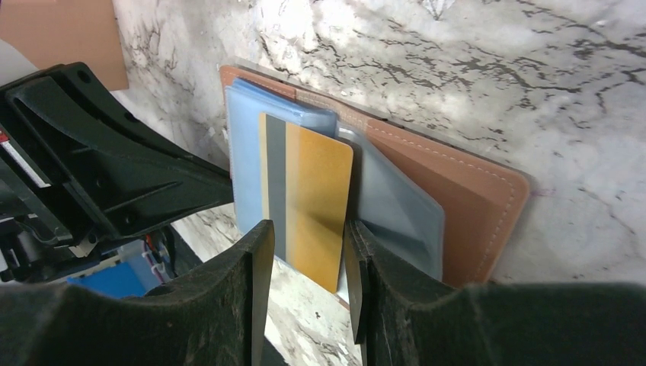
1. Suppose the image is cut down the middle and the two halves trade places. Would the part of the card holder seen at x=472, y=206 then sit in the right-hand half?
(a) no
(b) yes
(a) no
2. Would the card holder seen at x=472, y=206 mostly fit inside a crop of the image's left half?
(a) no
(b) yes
(a) no
